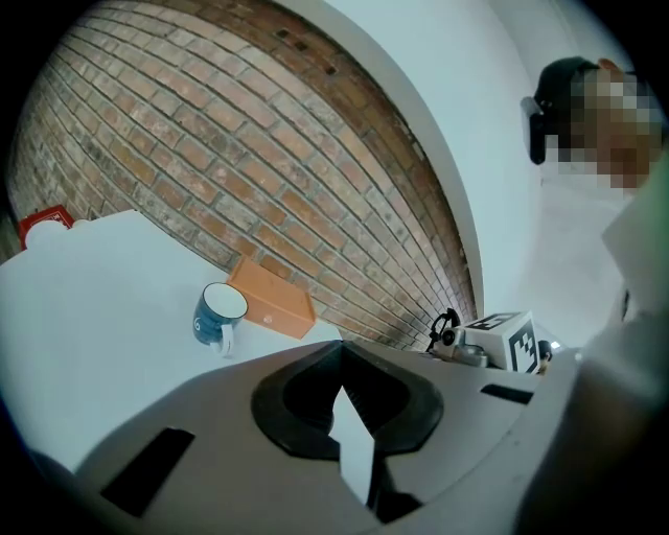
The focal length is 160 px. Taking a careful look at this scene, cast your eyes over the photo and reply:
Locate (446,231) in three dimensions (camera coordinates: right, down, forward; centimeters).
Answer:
(50.2, -15.6, 62.8)

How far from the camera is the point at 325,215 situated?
431mm

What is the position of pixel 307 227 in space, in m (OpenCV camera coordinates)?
(-0.080, -0.106, 0.428)

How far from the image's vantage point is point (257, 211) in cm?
36.6

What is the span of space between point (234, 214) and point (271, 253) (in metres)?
0.141

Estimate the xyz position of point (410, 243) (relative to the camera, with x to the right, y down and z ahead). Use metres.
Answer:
(0.287, -0.084, 0.581)

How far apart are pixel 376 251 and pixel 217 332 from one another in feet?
1.621

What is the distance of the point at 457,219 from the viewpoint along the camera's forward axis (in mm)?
546

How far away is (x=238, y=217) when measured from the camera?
35.5cm

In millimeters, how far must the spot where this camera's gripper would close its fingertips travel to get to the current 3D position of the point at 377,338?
760

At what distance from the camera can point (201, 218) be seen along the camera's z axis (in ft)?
1.051

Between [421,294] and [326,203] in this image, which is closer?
[326,203]

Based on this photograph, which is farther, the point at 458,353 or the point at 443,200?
the point at 443,200

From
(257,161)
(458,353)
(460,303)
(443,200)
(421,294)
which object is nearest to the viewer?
(458,353)

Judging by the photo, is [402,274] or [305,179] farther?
[402,274]

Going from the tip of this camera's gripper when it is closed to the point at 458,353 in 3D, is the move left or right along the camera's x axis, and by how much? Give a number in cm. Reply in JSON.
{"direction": "right", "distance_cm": 11.0}

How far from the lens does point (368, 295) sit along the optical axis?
0.611 meters

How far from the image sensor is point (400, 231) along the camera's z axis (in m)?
0.541

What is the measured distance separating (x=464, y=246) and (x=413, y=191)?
414 millimetres

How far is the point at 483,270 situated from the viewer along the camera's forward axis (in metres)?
0.652

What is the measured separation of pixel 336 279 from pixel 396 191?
1.169ft

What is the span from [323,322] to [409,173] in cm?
61.4

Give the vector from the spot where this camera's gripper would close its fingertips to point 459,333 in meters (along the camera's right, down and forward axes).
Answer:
(0.123, 0.020, 0.026)

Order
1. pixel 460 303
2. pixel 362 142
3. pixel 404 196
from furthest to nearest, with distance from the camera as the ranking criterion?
1. pixel 460 303
2. pixel 404 196
3. pixel 362 142

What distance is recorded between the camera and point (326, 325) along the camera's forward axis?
0.578m

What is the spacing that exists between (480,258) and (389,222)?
52.4 centimetres

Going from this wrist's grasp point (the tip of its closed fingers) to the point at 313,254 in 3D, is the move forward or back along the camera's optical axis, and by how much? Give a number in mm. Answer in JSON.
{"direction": "forward", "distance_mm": 356}
